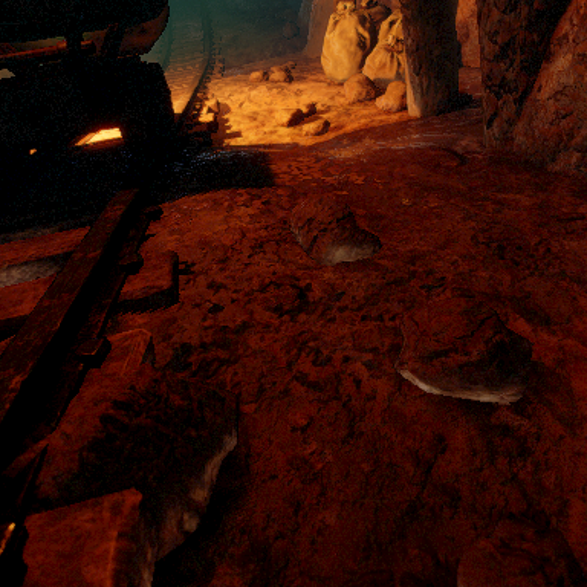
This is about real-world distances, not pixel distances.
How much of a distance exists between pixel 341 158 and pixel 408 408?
4.81 feet

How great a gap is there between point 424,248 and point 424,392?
1.76 ft

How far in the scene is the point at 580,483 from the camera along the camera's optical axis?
2.79ft

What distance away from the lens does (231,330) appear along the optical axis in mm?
1243

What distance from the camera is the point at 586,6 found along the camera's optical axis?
142cm

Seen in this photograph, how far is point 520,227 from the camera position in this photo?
1.40m

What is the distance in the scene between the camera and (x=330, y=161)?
219 cm

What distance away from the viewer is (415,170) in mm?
1913

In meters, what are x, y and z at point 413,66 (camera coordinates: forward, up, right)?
(2.75, 1.38, 0.73)

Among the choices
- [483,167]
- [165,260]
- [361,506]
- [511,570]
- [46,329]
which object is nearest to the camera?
[511,570]

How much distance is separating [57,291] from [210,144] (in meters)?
2.13

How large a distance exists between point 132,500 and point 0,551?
0.53 feet

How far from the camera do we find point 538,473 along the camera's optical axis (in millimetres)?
875

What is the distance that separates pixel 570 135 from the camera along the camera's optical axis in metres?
1.56

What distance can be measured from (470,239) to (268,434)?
31.9 inches

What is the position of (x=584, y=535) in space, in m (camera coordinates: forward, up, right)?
(0.78, -0.36, 0.45)

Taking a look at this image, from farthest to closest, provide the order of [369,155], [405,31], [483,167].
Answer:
[405,31], [369,155], [483,167]

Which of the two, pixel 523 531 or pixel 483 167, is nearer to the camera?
pixel 523 531

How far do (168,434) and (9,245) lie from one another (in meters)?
1.29

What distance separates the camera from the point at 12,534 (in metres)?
0.67

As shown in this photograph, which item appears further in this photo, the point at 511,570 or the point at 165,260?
the point at 165,260

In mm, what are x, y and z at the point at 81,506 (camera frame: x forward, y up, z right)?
(774, -290, -292)

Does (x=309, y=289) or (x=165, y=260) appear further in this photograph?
(x=165, y=260)
